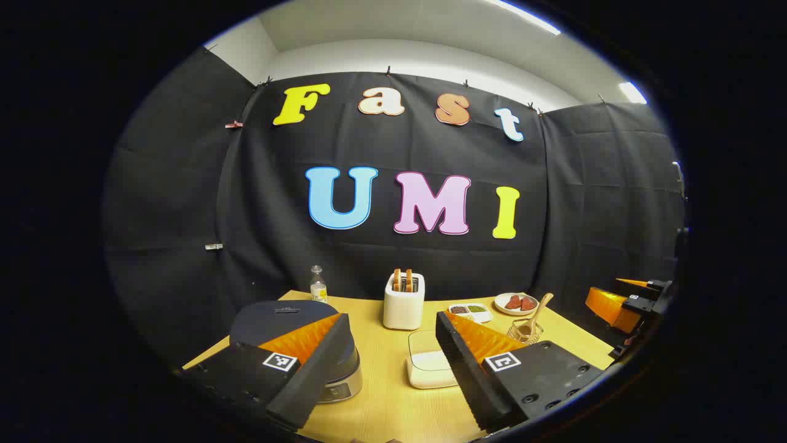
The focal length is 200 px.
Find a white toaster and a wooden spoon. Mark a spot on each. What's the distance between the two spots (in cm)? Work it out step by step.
White toaster: at (404, 299), depth ≈ 54.6 cm
Wooden spoon: at (530, 323), depth ≈ 36.5 cm
Gap in the image plane ≈ 33.8 cm
Depth gap = 54.6 − 36.5 = 18.1 cm
Total distance = √(gap in the image plane² + depth gap²) = √(33.8² + 18.1²) = 38.3 cm
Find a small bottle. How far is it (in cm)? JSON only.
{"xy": [318, 286], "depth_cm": 67.5}
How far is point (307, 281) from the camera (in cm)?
81.1
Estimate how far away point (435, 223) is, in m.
0.874
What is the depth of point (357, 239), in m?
0.856
